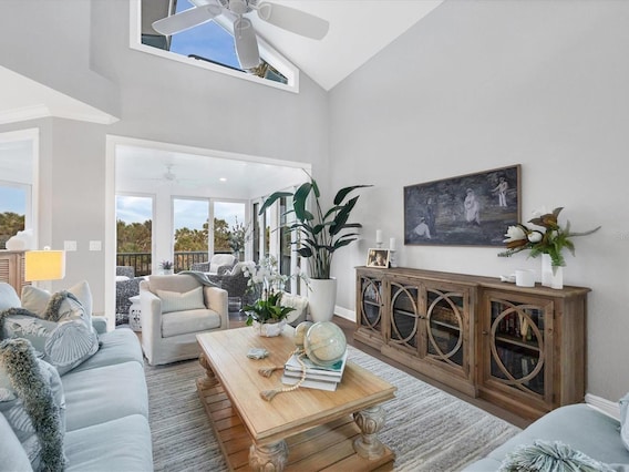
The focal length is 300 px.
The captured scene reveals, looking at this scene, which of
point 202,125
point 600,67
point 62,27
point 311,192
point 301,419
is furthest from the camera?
point 311,192

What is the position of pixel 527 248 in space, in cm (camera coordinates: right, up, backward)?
(164, -10, -243)

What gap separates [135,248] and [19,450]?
6949 mm

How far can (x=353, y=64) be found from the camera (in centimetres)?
438

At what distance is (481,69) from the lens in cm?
293

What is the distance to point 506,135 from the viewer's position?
8.96 ft

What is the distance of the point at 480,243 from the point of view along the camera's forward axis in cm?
288

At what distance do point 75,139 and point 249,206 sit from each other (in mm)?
5008

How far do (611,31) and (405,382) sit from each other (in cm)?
296

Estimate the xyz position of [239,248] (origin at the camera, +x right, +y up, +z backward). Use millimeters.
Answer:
(-1979, -329, -7926)

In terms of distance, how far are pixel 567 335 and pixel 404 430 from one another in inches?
48.6

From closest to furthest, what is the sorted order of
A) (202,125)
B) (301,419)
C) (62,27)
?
(301,419) < (62,27) < (202,125)

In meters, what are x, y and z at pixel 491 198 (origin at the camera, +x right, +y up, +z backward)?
(1.58, 0.33, -2.81)

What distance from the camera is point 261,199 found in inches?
293

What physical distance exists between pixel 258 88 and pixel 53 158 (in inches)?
104

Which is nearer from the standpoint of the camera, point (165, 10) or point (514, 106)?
point (514, 106)

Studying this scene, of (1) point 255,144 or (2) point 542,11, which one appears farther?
(1) point 255,144

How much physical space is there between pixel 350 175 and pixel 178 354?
10.6ft

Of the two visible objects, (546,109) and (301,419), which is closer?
(301,419)

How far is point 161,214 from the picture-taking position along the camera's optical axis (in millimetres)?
6949

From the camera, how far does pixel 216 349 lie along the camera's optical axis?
6.90 ft

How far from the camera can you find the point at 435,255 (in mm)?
3320

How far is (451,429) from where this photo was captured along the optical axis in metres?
2.03
